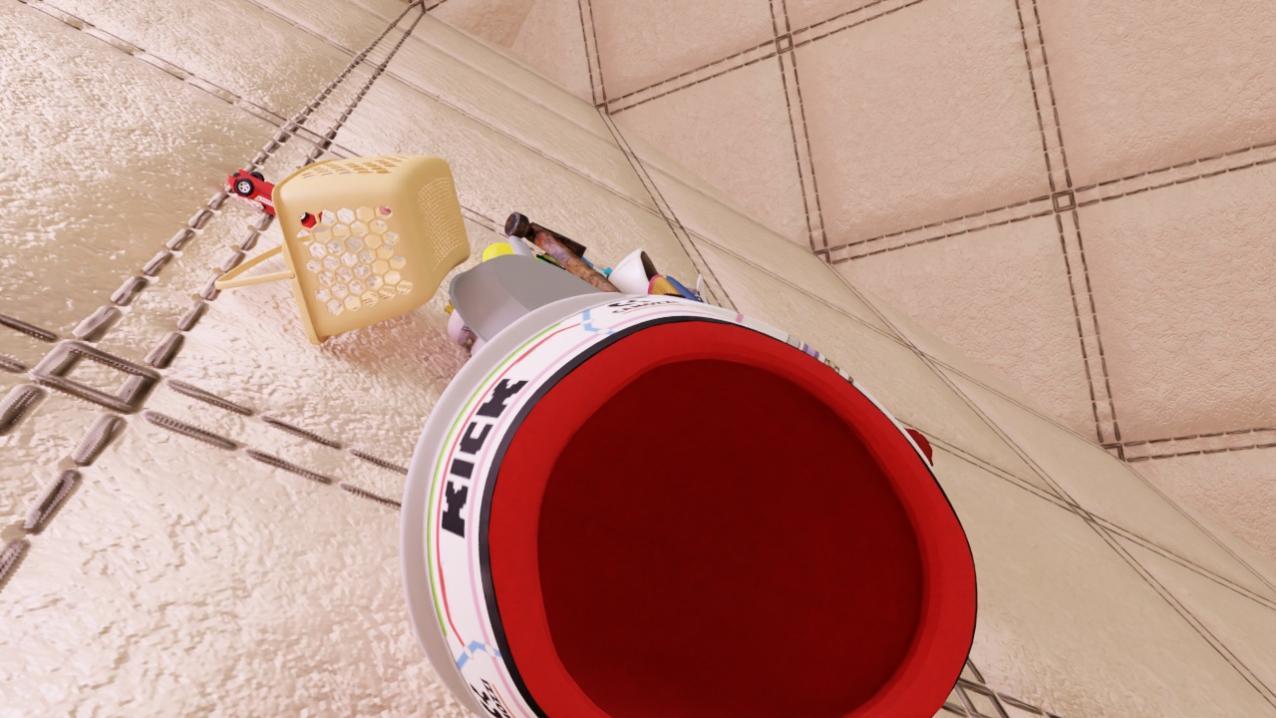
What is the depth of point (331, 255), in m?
0.69
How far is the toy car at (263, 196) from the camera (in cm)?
88.5
